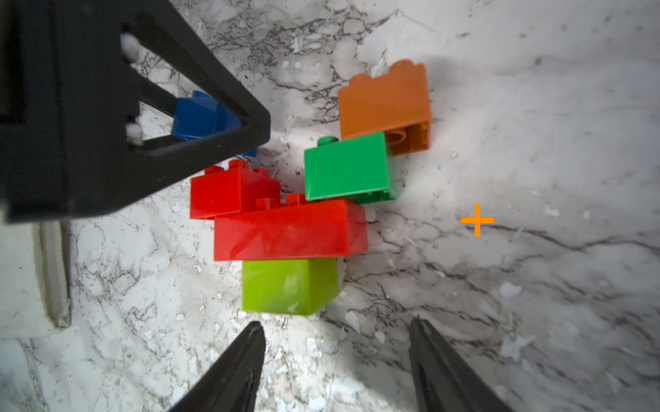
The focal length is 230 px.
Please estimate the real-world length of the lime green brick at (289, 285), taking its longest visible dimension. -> 4.3 cm
